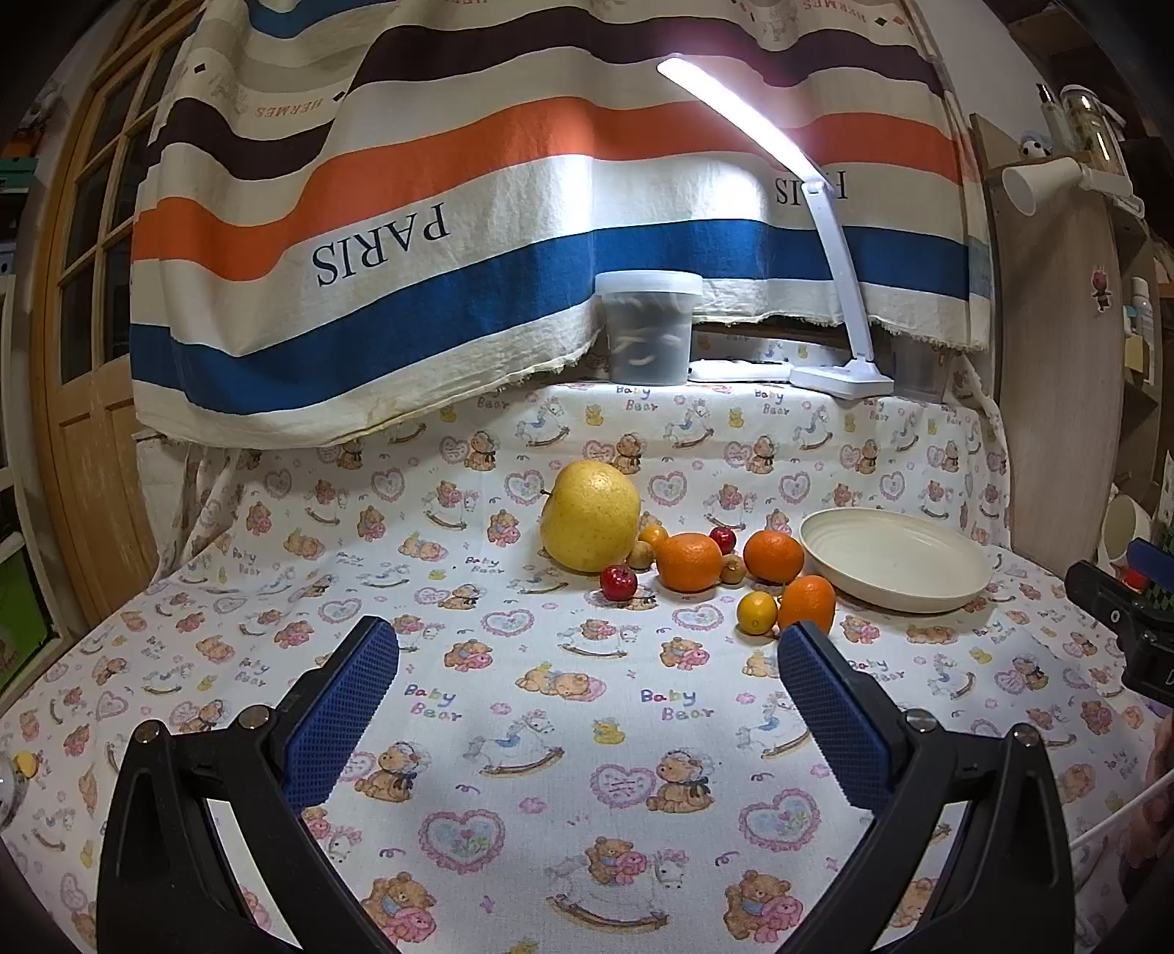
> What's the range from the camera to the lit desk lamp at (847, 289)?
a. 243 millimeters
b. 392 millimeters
b. 392 millimeters
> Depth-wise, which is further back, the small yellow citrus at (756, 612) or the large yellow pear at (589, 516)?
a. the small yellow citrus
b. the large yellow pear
b. the large yellow pear
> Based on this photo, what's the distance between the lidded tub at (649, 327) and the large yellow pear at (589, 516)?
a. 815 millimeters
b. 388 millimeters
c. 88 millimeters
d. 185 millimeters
d. 185 millimeters
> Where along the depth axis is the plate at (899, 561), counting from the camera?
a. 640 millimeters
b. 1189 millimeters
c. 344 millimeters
c. 344 millimeters
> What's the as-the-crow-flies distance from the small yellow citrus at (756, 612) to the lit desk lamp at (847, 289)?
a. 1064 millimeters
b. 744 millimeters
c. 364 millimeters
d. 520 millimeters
c. 364 millimeters
